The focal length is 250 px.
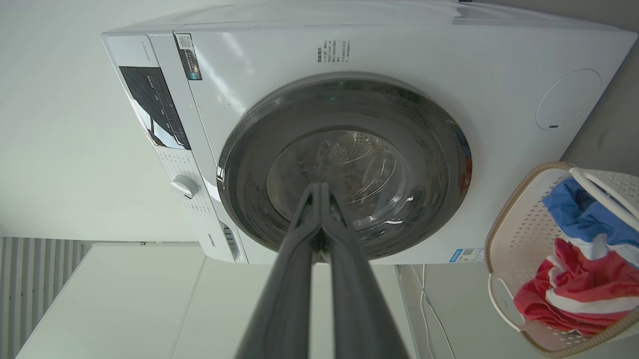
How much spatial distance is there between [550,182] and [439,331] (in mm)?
961

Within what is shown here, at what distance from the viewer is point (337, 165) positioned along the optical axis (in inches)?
20.75

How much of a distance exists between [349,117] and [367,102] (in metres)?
0.04

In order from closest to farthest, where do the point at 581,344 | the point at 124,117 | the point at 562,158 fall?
the point at 581,344 < the point at 562,158 < the point at 124,117

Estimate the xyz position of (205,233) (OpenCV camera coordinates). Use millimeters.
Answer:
(-284, 144, 635)

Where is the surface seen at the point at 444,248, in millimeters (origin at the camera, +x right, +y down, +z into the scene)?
(348, 192, 665)

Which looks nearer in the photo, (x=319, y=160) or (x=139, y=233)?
(x=319, y=160)

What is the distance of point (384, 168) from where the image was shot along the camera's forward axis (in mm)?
530

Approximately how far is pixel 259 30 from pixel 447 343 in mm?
1296

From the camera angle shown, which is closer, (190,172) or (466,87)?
(466,87)

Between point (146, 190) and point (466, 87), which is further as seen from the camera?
point (146, 190)

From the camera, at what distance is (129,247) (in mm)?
1656

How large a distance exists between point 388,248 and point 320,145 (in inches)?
12.80

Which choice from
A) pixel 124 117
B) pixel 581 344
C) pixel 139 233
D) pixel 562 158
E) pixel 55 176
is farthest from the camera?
pixel 139 233

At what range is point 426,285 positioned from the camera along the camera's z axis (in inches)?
48.51

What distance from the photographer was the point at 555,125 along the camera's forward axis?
43.3 cm

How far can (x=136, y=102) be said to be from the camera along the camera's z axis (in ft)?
1.35

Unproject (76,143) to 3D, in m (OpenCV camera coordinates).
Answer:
(-1.168, -0.167, 1.168)

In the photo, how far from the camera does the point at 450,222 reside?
596 millimetres

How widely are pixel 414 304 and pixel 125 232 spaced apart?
1.83 m

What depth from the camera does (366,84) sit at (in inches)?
13.47

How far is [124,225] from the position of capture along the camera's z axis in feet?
5.09

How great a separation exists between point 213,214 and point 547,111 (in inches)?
27.37
